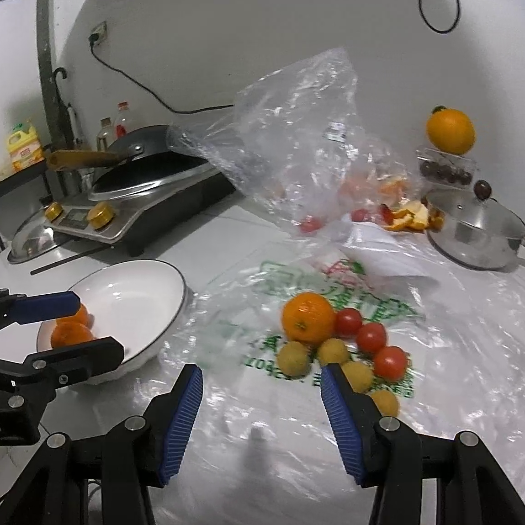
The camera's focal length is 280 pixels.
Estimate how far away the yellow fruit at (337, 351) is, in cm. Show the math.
Actual size ≈ 2.4 cm
Opposite edges: (317, 353), (348, 350)
Apparent size = √((348 - 317)² + (353 - 350)²) = 31 px
Distance = focal length × actual size / apparent size = 280 × 2.4 / 31 = 21.7 cm
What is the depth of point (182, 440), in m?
0.076
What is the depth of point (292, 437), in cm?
17.3
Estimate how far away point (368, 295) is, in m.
0.267
